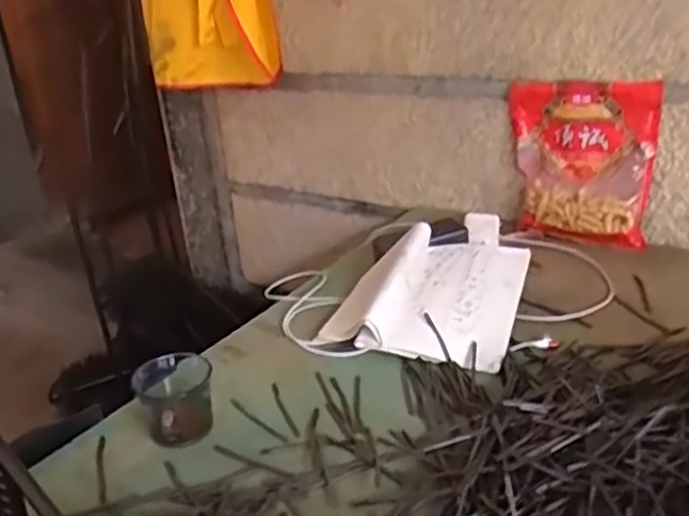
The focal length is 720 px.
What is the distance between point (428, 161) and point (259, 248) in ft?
1.684

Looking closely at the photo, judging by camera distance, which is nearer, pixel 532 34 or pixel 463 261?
pixel 463 261

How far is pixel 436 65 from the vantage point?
1.171m

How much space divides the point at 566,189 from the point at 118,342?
1101 mm

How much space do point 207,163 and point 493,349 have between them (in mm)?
935

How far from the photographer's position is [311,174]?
144.1 centimetres

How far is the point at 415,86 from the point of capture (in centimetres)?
118.2

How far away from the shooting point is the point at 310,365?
2.728 feet

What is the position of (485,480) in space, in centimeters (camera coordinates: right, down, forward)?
(11.7, 18.5, 60.1)

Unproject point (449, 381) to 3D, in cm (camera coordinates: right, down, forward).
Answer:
(11.1, 13.0, 76.5)

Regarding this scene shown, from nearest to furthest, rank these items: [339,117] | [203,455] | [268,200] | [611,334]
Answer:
[203,455] → [611,334] → [339,117] → [268,200]

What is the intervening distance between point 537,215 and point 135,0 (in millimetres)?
762

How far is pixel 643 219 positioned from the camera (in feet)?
3.449

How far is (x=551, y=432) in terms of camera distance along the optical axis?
61.0 cm

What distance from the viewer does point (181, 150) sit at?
1.545m

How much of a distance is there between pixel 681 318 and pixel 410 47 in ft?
1.934

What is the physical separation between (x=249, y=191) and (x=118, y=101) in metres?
0.347

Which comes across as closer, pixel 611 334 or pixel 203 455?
pixel 203 455

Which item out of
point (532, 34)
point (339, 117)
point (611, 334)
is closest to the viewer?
point (611, 334)

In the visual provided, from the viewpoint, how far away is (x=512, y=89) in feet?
3.575

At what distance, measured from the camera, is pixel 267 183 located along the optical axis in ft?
4.961

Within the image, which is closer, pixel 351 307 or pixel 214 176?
pixel 351 307

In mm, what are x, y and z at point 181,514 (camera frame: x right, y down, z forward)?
(-140, 220, 621)
